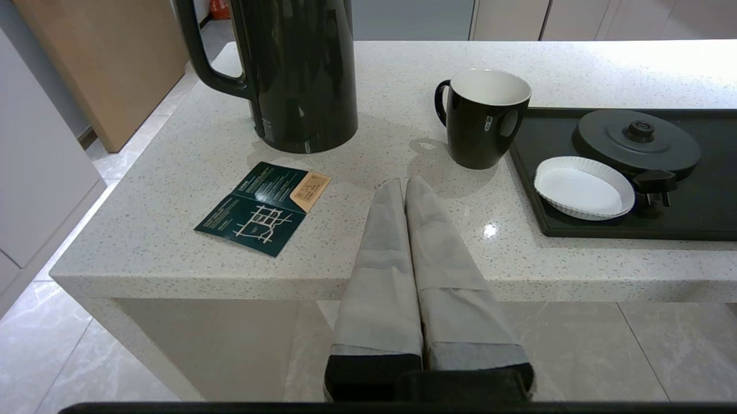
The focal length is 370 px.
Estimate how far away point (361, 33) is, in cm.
177.1
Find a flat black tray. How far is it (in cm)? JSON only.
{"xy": [696, 221], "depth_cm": 39.6}
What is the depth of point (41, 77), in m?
1.547
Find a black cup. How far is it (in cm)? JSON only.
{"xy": [486, 115], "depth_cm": 40.0}
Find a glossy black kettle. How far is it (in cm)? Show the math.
Pixel: (299, 69)
Edge pixels: (198, 77), (354, 77)
Apparent size = 354 - 198 = 156 px
True size ≈ 18.3 cm
Depth = focal length · true size / apparent size = 370 · 18.3 / 156 = 43.4 cm
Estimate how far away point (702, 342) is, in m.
1.132
